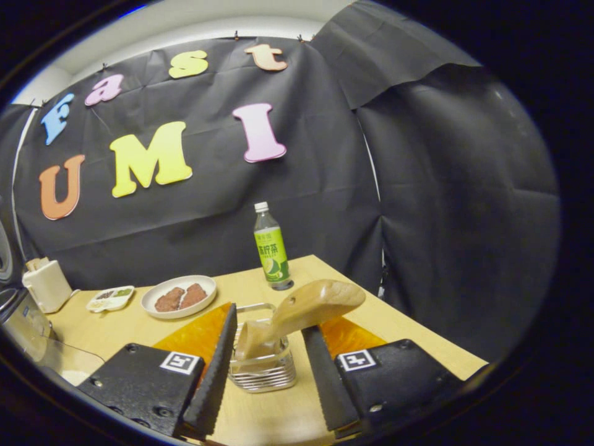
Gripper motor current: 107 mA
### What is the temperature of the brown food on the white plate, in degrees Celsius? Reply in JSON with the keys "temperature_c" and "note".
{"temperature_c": null, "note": "The temperature can't be told from a photo."}

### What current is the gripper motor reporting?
The gripper motor current is 107 mA.

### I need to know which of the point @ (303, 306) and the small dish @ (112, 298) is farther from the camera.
The small dish

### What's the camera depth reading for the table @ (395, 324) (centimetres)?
23.8 cm

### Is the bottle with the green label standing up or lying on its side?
Standing upright

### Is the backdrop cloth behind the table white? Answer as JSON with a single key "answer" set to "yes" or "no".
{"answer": "no"}

